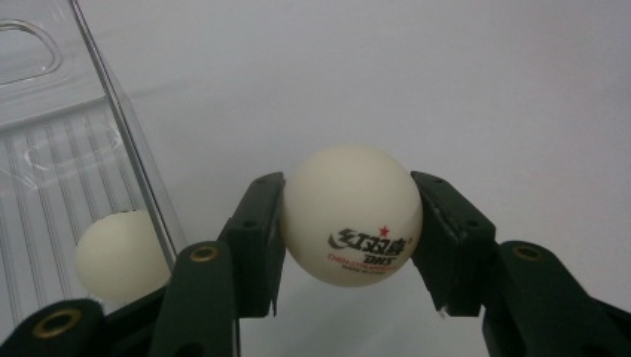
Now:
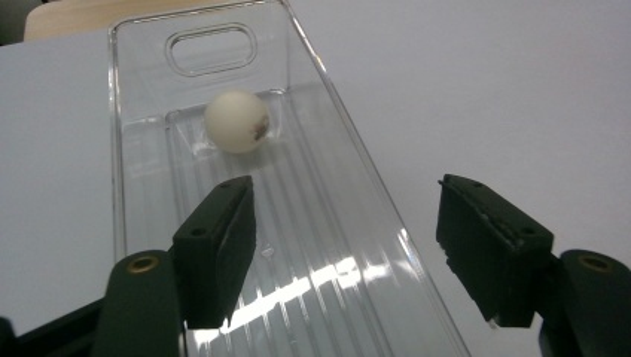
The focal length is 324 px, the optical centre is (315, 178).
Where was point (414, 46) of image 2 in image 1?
[280, 30]
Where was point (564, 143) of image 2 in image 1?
[434, 126]
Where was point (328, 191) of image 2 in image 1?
[175, 214]
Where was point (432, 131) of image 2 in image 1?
[298, 128]
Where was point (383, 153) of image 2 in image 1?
[241, 161]
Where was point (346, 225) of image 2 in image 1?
hidden
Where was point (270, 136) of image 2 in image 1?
[103, 155]
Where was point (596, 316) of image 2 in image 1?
on the gripper
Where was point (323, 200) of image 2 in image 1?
[170, 226]
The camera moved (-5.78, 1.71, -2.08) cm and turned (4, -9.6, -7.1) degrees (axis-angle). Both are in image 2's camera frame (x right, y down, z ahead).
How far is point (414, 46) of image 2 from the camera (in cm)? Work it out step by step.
Match in image 1: (280, 30)
Lens distortion: small
Corrected for the turn = (280, 30) rotated by (-4, 9.6, 7.1) degrees = (351, 57)
Shift in x = 351 - 414 = -63 px
Pixels from centre = 351 - 315 = 36 px
Depth = (focal length · move right - pixels from centre · move ahead) / shift = (324 · (-5.78) - 36 · (-2.08)) / (-63) = (-1872.72 - (-74.88)) / (-63) = -1797.84 / (-63) = 28.5 cm
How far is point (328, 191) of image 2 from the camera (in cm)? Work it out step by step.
Match in image 1: (175, 214)
Lens distortion: small
Corrected for the turn = (175, 214) rotated by (-4, 9.6, 7.1) degrees = (230, 221)
Shift in x = 230 - 328 = -98 px
Pixels from centre = 230 - 315 = -85 px
Depth = (focal length · move right - pixels from centre · move ahead) / shift = (324 · (-5.78) - (-85) · (-2.08)) / (-98) = (-1872.72 - 176.8) / (-98) = -2049.52 / (-98) = 20.9 cm
